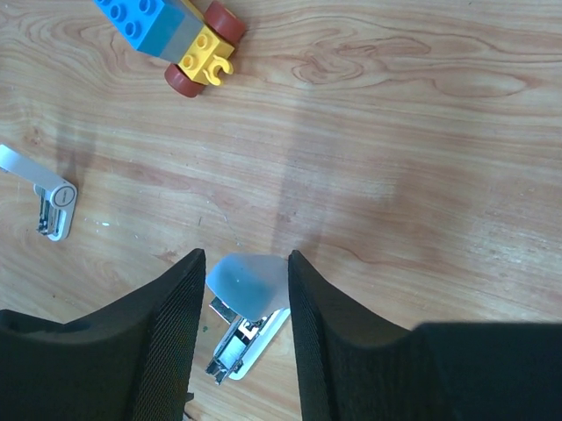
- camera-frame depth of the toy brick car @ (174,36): 22.8cm
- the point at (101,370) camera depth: 5.2cm
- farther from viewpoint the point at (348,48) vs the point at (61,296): the point at (61,296)
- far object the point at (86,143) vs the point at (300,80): the point at (86,143)
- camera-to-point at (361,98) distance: 23.2cm
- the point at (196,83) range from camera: 25.9cm
